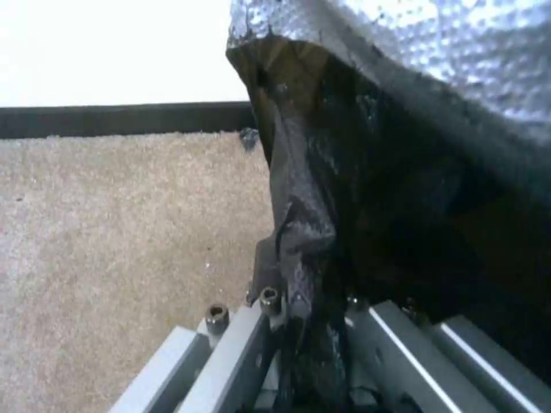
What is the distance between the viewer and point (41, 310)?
16.20 inches

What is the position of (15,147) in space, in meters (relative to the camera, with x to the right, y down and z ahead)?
(-0.479, -0.085, 0.513)

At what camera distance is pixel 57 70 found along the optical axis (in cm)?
45.5

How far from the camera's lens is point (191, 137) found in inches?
22.03

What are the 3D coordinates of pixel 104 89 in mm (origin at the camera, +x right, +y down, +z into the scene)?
(-299, -157, 489)

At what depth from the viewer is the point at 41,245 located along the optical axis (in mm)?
449

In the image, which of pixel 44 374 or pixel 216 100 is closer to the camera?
pixel 44 374

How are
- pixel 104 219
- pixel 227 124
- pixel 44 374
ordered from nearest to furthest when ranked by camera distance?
pixel 44 374, pixel 104 219, pixel 227 124

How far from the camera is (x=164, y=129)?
1.811 ft

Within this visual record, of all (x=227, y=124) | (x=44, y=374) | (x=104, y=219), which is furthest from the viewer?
(x=227, y=124)

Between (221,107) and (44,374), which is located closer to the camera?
(44,374)

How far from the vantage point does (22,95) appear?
47.7cm

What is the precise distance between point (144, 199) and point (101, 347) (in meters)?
0.191

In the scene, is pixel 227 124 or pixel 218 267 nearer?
pixel 218 267

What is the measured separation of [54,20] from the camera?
1.319ft

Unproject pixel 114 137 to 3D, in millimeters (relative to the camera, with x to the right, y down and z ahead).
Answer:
(-311, -103, 541)

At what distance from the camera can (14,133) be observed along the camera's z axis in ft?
1.683

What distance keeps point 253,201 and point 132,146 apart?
24.9cm

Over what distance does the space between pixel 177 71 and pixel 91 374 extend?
377 mm

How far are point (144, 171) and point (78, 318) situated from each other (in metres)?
0.212

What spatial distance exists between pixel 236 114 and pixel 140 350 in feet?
1.152

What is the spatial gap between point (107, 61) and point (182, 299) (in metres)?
0.317

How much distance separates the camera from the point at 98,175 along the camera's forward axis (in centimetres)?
50.6
